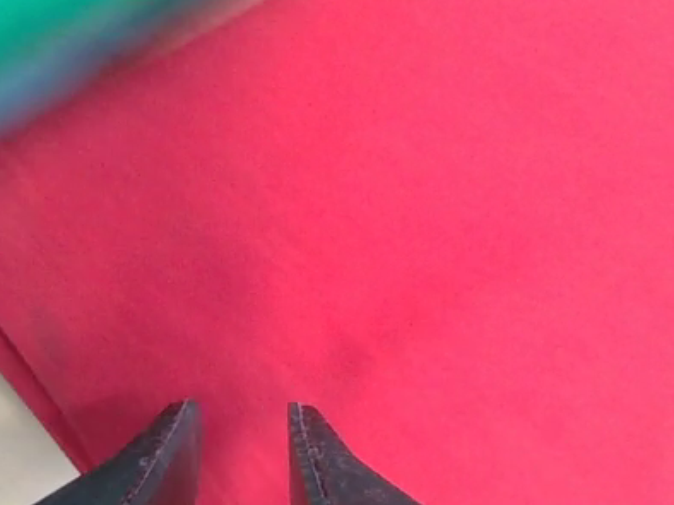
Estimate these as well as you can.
<question>What is the distance that the fingertips are from the red cloth located at [486, 180]? No need to be exact. Don't guess: give "absent" if it isn't shown.</question>
<answer>My estimate: 10 cm.</answer>
